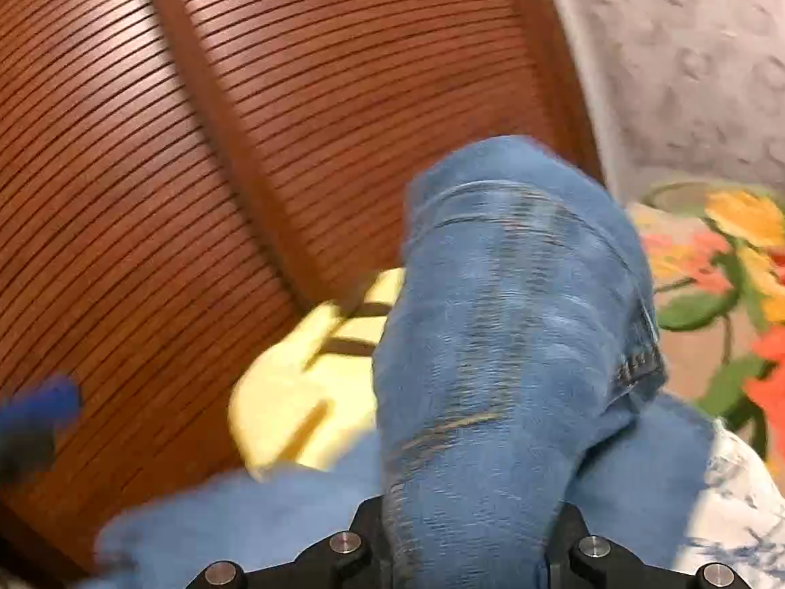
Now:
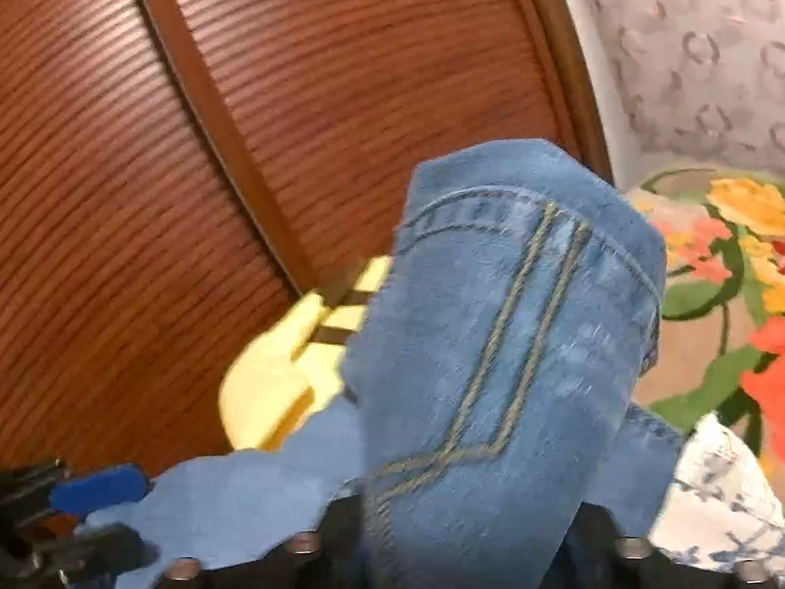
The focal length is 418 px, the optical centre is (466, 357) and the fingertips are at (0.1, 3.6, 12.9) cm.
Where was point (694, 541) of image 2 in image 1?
[720, 536]
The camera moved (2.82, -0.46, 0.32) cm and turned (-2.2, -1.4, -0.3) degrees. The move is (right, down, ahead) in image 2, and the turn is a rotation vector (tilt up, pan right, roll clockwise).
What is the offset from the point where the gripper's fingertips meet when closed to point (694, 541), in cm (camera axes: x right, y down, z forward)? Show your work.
In image 1: (720, 536)
Lens distortion: too large to triangulate
Depth ~ 22.1 cm
Right of the camera ~ 14.8 cm
Down from the camera ~ 11.9 cm
Offset = (right, down, depth) - fingertips = (14.8, 11.9, 22.1) - (0.1, 3.6, 12.9) = (14.7, 8.3, 9.2) cm
Between the fingers? no
